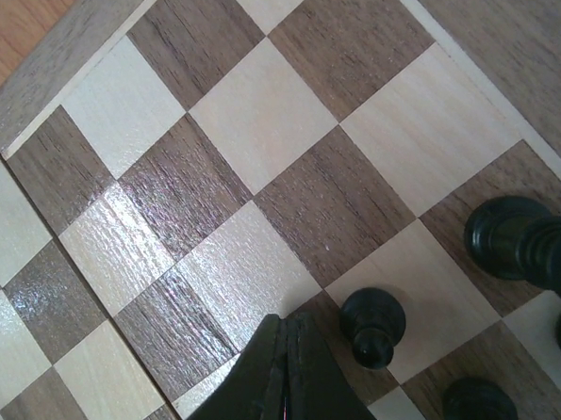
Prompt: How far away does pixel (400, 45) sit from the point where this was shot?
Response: 0.09 m

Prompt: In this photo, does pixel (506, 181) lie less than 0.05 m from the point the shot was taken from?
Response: no

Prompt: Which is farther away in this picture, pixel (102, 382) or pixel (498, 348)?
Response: pixel (102, 382)

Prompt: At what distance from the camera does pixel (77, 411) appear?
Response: 0.12 m

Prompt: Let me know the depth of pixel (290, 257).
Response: 0.10 m

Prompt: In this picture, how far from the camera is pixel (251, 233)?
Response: 0.10 m

